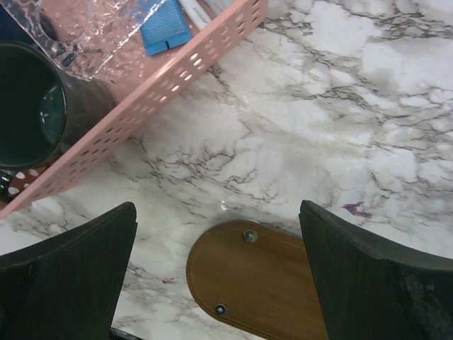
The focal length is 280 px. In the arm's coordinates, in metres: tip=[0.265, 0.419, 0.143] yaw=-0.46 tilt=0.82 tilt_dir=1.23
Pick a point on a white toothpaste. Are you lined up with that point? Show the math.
White toothpaste: pixel (200, 18)
Spot straight below the gripper: (240, 184)
Offset right in the picture ≈ -0.033 m
Offset up in the picture ≈ 0.154 m
Picture right, in the arm's axes = (cos(yaw), sin(yaw)) = (cos(-0.46), sin(-0.46)) = (0.896, -0.444)
Picture up, in the arm's axes = (-sin(yaw), cos(yaw)) = (0.444, 0.896)
Move = offset right · picture right + offset up · picture up = -0.033 · (0.896, -0.444) + 0.154 · (0.444, 0.896) = (0.039, 0.153) m
Goal = tip + move = (0.265, 0.419) + (0.039, 0.153) = (0.304, 0.572) m
Length of the move = √(0.039² + 0.153²) = 0.158 m
Lined up (within 0.02 m)? 0.158 ≥ 0.02, so no
